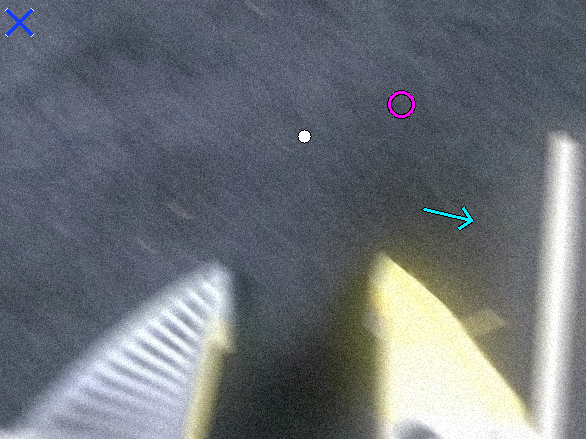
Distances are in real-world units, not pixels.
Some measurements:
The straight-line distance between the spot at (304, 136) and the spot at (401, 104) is 1.3 inches.
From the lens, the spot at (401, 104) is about 6.4 inches away.
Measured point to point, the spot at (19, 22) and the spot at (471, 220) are 6.1 inches apart.
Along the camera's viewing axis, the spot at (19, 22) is 6.0 inches out.
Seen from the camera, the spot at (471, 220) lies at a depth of 6.5 inches.
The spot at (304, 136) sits 6.3 inches from the camera.
